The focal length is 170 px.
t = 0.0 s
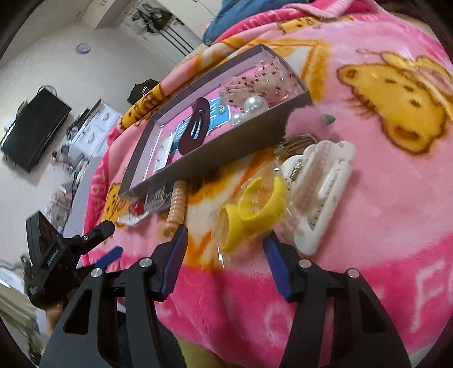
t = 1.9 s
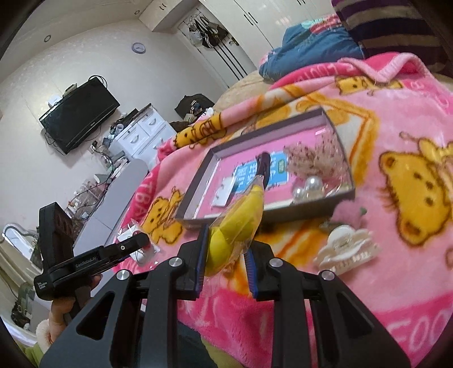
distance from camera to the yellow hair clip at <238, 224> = 94 mm
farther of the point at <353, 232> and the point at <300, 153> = The point at <300, 153>
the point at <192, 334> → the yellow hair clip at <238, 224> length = 228 mm
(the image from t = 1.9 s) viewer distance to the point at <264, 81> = 910 mm
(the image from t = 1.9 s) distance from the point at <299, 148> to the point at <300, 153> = 9 mm
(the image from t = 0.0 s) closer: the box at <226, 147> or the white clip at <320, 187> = The white clip
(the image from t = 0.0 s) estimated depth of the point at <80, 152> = 1010 mm
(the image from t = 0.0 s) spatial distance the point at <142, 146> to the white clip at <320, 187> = 346 mm
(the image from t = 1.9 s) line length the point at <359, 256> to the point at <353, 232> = 26 mm
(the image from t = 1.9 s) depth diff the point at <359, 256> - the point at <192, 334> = -65 mm
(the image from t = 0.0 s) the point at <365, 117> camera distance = 107 mm
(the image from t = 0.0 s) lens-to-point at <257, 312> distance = 101 mm
